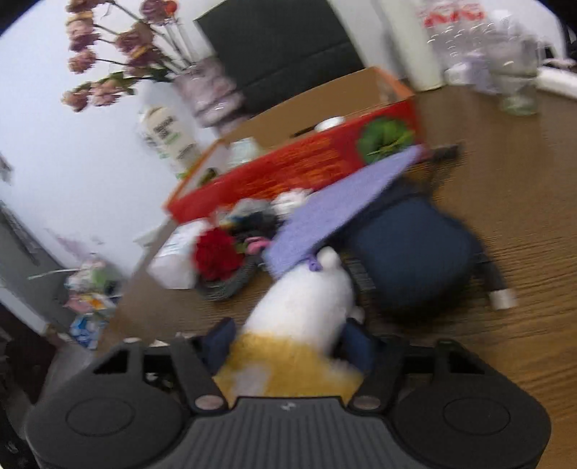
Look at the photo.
If you measured from the camera, would the spot at pixel (497, 350) or the spot at pixel (430, 359) be closer? Use a full sentence. Of the spot at pixel (497, 350) and the spot at pixel (430, 359), the shallower in depth is the spot at pixel (430, 359).
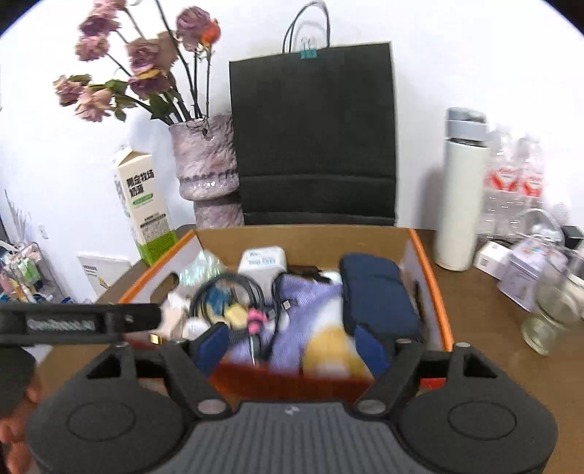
If you measured from the camera, would the spot at pixel (221, 278) or the spot at pixel (440, 462) be closer? Use a full sentence. Of the spot at pixel (221, 278) and the spot at pixel (440, 462), the shallower in depth is the spot at pixel (440, 462).
